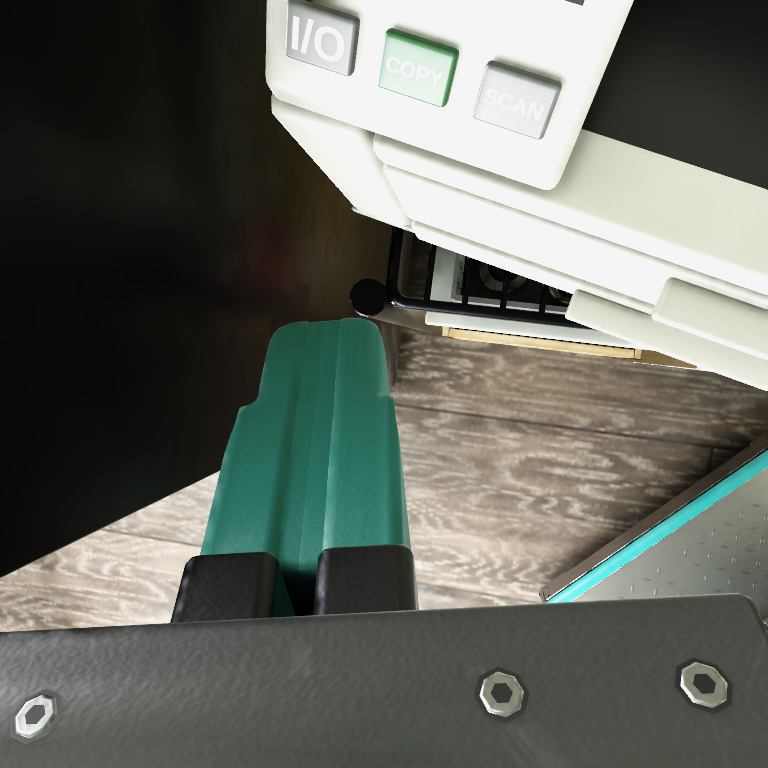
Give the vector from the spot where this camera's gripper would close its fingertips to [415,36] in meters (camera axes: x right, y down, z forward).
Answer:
(0.019, -0.109, 0.070)

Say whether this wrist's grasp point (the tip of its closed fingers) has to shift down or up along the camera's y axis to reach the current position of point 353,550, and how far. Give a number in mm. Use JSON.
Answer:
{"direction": "down", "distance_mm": 17}

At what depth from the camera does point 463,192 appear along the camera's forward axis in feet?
0.854

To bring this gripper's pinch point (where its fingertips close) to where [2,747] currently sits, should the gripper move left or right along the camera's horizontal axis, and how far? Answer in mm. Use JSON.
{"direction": "left", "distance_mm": 25}

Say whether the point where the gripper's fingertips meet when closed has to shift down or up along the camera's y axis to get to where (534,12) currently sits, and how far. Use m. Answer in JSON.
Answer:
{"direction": "up", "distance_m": 0.108}

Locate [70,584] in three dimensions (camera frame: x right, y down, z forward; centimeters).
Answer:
(-70.4, 45.0, 146.7)

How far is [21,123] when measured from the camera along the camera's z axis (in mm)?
211

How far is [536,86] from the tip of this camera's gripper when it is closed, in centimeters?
12.5

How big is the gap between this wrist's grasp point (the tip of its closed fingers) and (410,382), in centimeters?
120.3

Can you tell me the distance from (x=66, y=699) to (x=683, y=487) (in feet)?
4.475

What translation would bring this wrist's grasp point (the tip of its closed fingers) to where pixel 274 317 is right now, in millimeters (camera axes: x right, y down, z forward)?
(-74, -53, 365)

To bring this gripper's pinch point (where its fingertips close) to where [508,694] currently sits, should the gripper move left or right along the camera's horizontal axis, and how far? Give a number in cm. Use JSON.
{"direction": "right", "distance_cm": 2.0}

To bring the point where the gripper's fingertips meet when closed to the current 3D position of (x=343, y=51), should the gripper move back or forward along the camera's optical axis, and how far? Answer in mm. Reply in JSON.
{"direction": "forward", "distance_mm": 78}

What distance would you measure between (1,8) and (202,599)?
0.207 metres

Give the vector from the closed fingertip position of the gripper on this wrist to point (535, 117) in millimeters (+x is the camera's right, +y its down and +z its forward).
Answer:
(56, -85, 71)

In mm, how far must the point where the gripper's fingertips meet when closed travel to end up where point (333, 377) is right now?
26

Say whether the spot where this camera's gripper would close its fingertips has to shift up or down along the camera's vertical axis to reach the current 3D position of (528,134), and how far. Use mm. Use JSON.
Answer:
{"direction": "up", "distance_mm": 81}

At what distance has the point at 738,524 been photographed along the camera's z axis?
3.690 feet

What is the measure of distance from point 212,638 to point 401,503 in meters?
0.030

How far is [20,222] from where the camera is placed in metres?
0.217
